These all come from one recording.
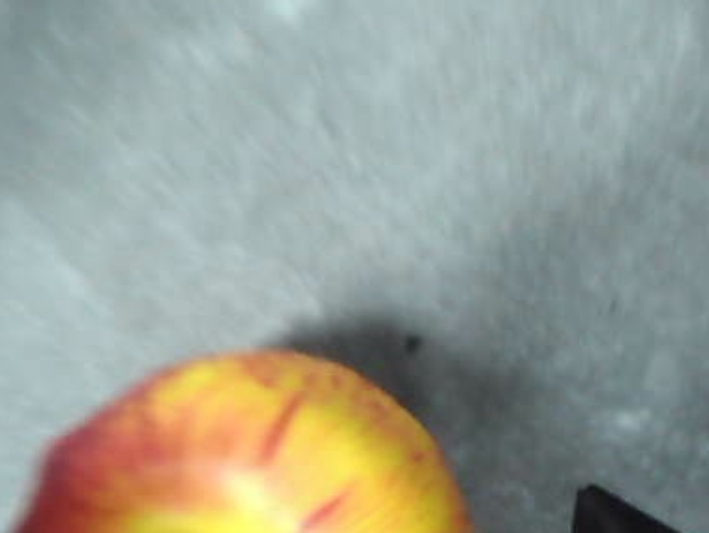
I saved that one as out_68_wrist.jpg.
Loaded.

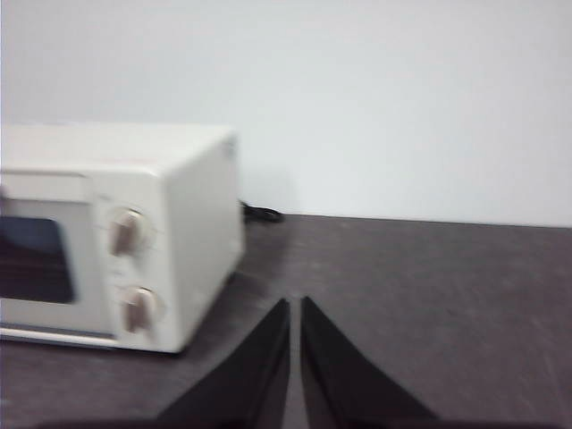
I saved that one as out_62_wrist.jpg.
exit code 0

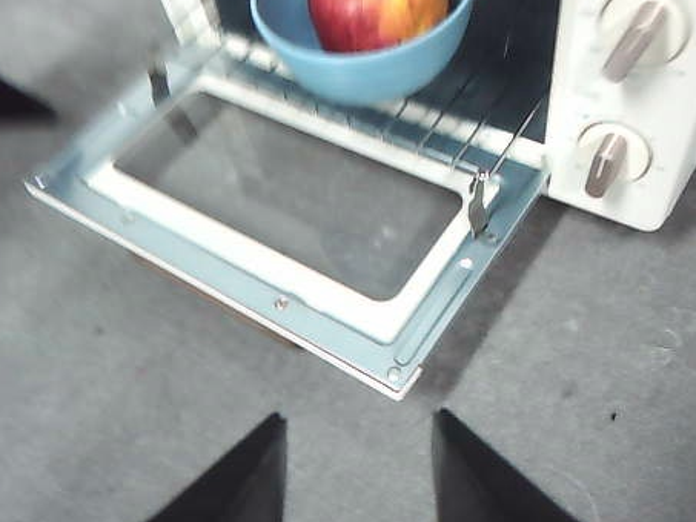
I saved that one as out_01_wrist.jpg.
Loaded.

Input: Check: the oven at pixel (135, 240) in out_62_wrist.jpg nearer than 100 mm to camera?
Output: no
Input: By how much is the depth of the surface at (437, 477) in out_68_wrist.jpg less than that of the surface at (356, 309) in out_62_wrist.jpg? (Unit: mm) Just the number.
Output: 373
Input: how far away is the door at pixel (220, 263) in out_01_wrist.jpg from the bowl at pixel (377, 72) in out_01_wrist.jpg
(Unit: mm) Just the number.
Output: 131
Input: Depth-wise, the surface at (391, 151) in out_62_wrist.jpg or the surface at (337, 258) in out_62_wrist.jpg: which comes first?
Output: surface at (337, 258) in out_62_wrist.jpg
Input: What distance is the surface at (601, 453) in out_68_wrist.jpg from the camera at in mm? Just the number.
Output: 162
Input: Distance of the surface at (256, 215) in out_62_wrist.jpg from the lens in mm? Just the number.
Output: 749
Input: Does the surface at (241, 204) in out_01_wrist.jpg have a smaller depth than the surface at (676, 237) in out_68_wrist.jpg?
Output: no
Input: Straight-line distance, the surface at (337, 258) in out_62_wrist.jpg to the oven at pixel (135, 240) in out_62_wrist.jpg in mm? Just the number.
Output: 338
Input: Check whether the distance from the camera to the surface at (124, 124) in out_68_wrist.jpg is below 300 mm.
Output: yes
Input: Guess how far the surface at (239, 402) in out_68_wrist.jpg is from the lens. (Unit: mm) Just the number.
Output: 108
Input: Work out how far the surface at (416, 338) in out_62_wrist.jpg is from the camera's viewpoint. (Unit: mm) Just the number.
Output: 438
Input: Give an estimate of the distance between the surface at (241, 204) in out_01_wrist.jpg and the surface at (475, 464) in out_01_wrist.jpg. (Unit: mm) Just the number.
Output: 392
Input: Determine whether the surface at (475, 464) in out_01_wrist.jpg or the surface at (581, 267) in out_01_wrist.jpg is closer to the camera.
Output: surface at (475, 464) in out_01_wrist.jpg
